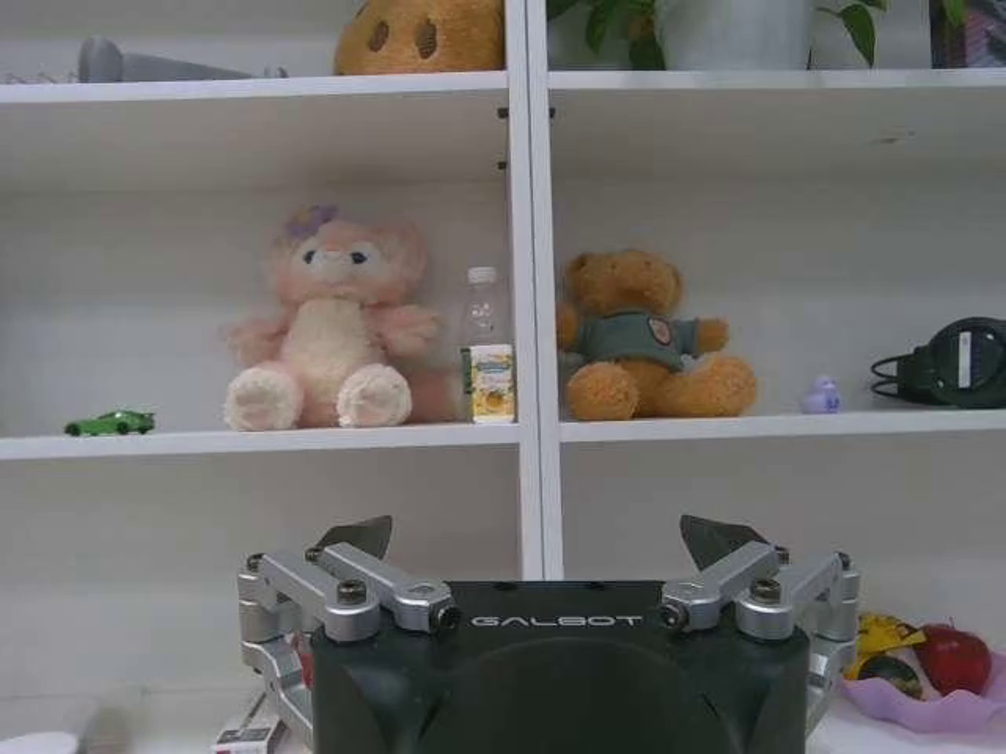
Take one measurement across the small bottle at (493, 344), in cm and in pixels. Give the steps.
Actual size: about 5.1 cm
Endpoints: (462, 346), (511, 344)
Size in the image = sqrt((511 - 462)^2 + (346 - 344)^2) = 49 px
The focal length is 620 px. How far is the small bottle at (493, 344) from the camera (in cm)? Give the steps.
Depth = focal length * actual size / size in the image = 620 * 5.1 / 49 = 64.5 cm
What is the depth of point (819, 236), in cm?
84.8
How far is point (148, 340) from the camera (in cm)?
82.0
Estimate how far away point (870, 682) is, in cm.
66.3
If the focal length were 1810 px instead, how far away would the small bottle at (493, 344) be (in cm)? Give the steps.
Depth = focal length * actual size / size in the image = 1810 * 5.1 / 49 = 188.4 cm
